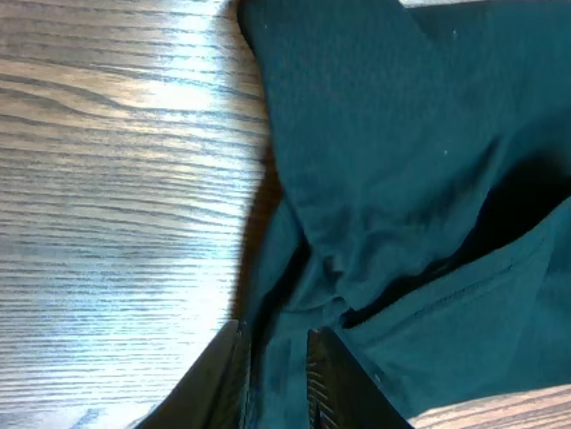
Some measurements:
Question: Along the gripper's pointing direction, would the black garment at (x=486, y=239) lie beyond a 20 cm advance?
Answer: no

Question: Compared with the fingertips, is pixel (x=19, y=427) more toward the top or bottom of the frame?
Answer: Pixel (x=19, y=427) is nearer the bottom of the frame than the fingertips.

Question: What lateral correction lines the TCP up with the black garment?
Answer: Estimate: 10.5 cm right.

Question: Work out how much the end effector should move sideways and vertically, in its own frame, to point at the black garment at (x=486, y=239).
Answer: You'd move 10.5 cm right and 4.7 cm down.

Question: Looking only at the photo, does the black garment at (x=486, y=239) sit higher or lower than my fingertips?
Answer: The black garment at (x=486, y=239) is higher in the photo.

